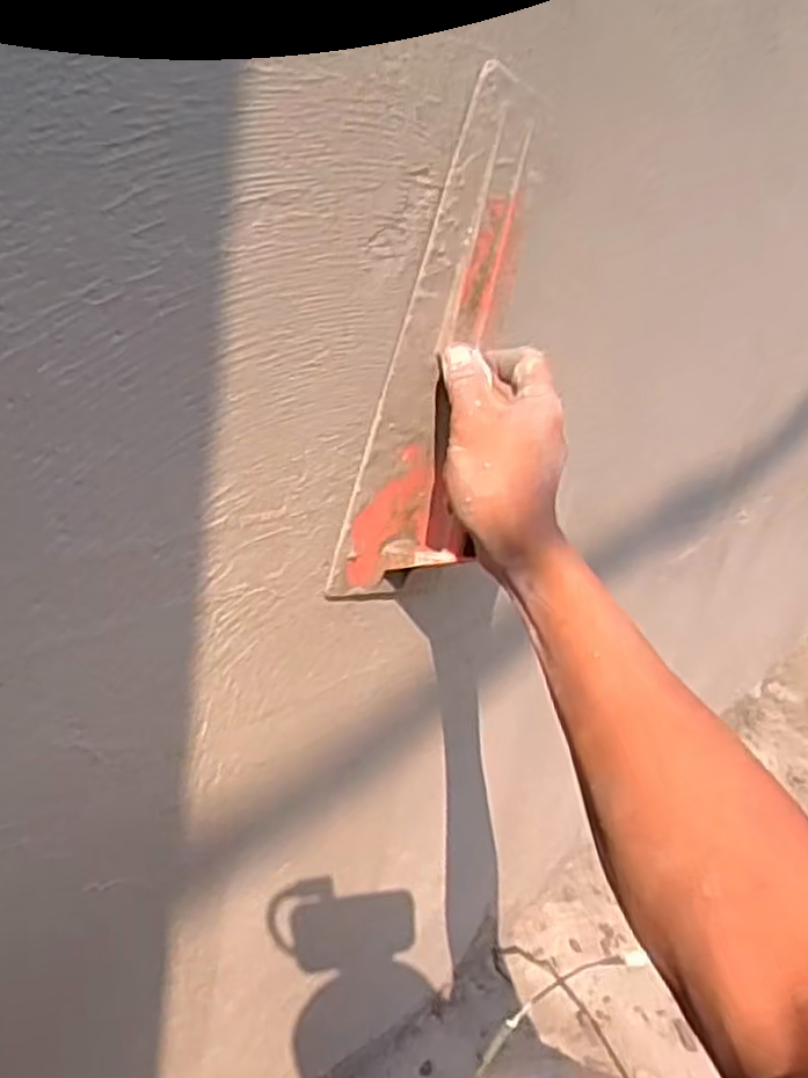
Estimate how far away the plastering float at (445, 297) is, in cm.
47.7
